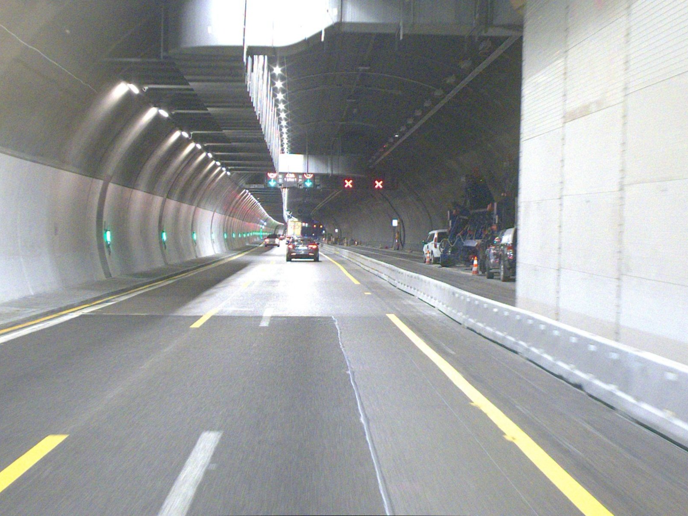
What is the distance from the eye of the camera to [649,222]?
52.4 feet

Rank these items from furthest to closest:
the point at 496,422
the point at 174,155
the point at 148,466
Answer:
1. the point at 174,155
2. the point at 496,422
3. the point at 148,466

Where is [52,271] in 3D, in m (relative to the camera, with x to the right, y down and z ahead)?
(-6.80, 0.30, 34.30)

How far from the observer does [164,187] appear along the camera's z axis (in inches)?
2325

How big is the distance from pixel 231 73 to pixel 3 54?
11.3 m

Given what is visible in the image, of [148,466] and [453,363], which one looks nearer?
[148,466]

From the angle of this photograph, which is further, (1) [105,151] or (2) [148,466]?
(1) [105,151]

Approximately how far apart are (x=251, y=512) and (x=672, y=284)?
801 centimetres

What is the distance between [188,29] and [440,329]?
11.1 metres

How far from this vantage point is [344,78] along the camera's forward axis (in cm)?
6299

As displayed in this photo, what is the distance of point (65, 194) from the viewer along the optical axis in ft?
120

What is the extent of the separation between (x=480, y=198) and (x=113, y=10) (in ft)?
150

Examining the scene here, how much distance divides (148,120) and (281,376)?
29.4 metres

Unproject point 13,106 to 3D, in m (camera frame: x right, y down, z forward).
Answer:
(-6.26, -2.85, 27.92)

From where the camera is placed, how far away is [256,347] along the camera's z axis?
1950 centimetres

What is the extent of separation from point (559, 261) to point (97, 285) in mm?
18212

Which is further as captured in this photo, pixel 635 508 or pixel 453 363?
pixel 453 363

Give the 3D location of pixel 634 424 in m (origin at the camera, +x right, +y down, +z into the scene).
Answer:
(2.32, 1.32, 11.77)

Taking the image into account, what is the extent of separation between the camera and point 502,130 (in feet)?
207

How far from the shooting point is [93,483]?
8.90 meters

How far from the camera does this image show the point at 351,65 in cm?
5846

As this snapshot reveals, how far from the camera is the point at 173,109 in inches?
1760

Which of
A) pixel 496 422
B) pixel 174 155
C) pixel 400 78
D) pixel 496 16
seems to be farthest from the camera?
pixel 400 78
